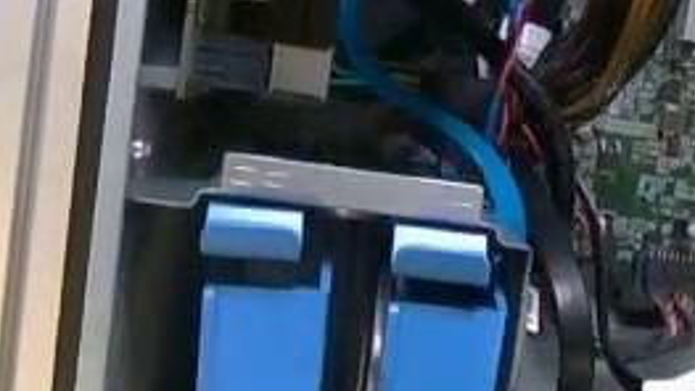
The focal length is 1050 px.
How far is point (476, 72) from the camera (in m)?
0.239
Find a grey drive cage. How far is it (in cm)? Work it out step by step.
Pixel: (344, 196)
Endpoints: (193, 369), (515, 376)
Span in the image = √((515 - 193)² + (376 - 369)²) = 322 px
Actual span ≈ 5.6 cm
Depth = focal length × actual span / span in the image = 1050 × 5.6 / 322 = 18.3 cm
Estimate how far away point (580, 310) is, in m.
0.218
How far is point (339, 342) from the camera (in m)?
0.188
